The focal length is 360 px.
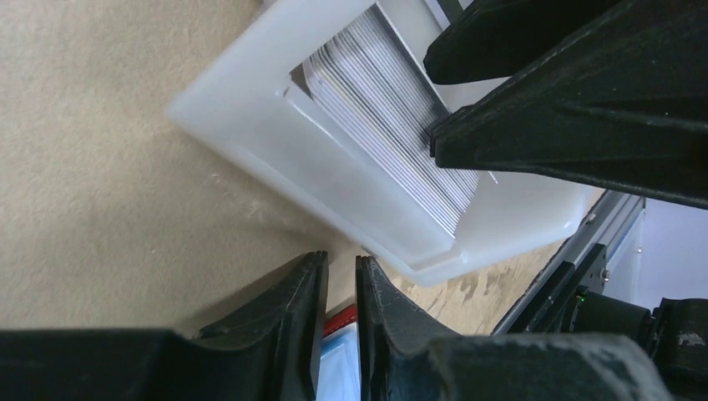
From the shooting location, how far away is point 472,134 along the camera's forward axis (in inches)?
3.92

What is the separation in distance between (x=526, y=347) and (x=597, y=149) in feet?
0.27

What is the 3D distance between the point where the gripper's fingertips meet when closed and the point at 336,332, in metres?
0.03

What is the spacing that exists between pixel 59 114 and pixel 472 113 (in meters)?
0.11

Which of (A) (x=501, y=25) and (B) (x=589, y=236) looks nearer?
(A) (x=501, y=25)

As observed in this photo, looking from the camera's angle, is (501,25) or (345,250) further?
(345,250)

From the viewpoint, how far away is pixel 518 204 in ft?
0.45

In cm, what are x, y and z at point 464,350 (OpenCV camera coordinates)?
(1.0, 1.3, 3.3)

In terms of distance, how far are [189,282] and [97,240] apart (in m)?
0.03

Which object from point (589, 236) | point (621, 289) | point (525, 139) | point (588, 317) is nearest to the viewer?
point (525, 139)

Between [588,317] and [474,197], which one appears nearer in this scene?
[474,197]

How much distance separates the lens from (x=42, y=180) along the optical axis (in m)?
0.09

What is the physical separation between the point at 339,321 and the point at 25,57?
13.6cm

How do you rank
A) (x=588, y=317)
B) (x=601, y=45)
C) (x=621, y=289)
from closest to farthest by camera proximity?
(x=601, y=45) → (x=588, y=317) → (x=621, y=289)

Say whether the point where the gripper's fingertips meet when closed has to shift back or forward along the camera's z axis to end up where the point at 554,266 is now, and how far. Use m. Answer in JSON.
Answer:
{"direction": "forward", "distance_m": 0.207}

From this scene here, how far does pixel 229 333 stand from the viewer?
70 mm

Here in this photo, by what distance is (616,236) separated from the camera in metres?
0.47

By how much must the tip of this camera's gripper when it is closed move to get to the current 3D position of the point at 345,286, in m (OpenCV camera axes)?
(0.001, 0.014, 0.018)

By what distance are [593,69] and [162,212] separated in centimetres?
12.1

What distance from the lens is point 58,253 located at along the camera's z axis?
0.09 meters

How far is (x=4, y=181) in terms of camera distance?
3.36 inches

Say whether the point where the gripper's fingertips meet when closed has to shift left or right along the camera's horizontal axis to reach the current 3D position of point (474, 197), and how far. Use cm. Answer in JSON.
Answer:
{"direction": "right", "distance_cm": 5.5}

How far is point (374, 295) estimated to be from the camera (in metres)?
0.10

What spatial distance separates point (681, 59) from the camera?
2.89 inches

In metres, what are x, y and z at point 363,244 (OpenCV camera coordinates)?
(0.001, 0.015, 0.134)

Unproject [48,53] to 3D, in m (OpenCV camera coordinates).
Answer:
(-0.076, -0.037, 0.087)
